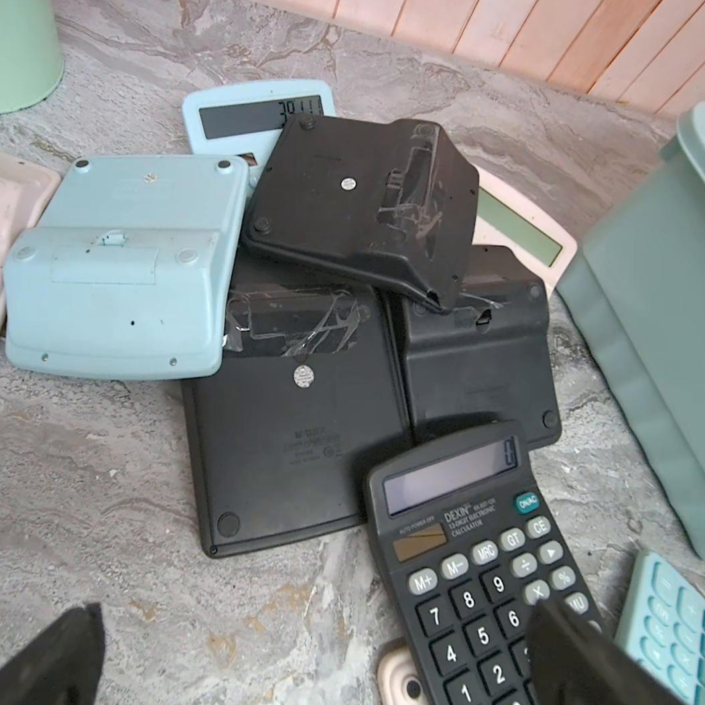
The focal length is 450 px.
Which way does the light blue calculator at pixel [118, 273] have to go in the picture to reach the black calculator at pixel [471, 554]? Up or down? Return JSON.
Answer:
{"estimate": "down"}
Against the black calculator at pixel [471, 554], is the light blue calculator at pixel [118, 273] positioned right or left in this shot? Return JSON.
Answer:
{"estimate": "left"}
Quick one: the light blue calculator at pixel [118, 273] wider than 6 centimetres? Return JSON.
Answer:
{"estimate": true}
